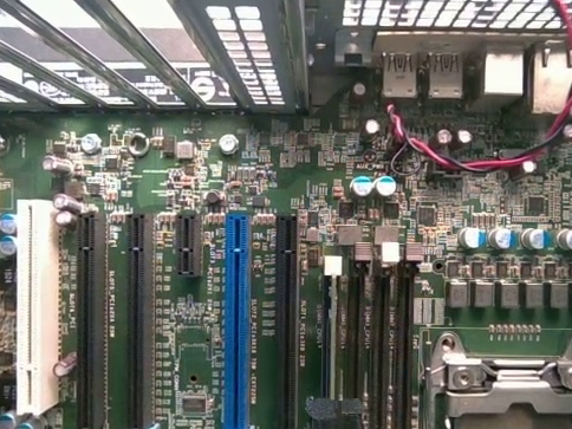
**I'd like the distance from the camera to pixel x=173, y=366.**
About 20.0 centimetres.

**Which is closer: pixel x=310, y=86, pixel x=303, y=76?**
Pixel x=303, y=76.

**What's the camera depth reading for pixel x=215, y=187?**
About 20.1 centimetres.

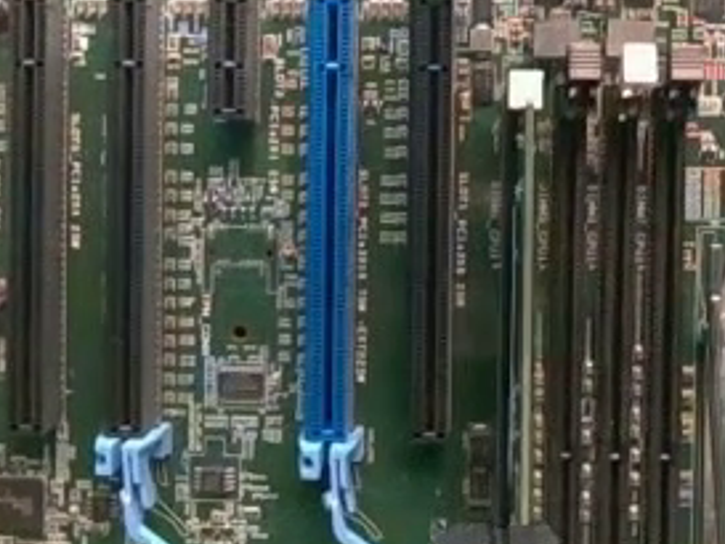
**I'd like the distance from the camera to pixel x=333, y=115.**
About 21.4 centimetres.

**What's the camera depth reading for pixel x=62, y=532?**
About 23.6 centimetres.

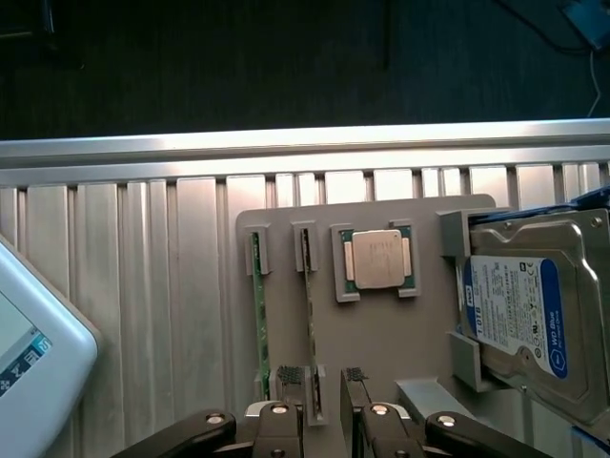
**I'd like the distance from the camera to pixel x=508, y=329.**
About 22.4 centimetres.

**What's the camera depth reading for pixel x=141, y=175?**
About 30.2 centimetres.

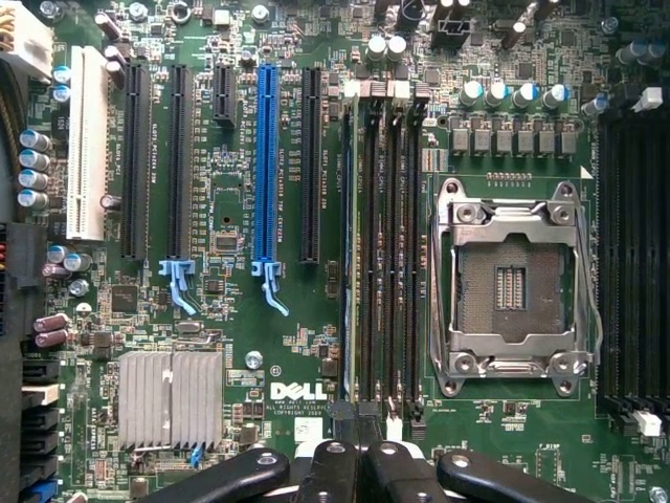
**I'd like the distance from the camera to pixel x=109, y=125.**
About 19.6 centimetres.

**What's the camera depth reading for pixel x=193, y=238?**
About 19.7 centimetres.

